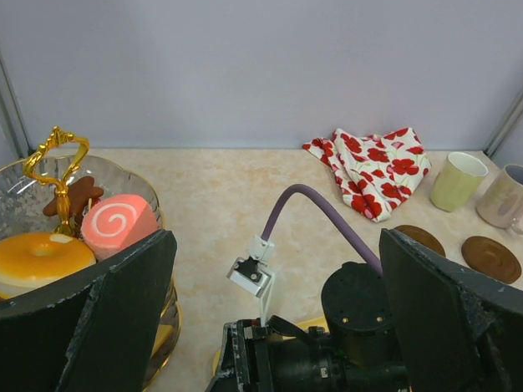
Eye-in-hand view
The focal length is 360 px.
- Which border of the frame, left or right, lies nearest the pale-yellow mug @ (463, 174)?
- Right
- If columns are counted from the image's right edge, is the pale-yellow mug @ (463, 174)'s column number minus the pink swirl roll @ (120, 220)'s negative or positive?
- Negative
- If the camera turned away from the pink swirl roll @ (120, 220) by mistake, from which edge of the view would the pink swirl roll @ (120, 220) leave, left or right?
- Left
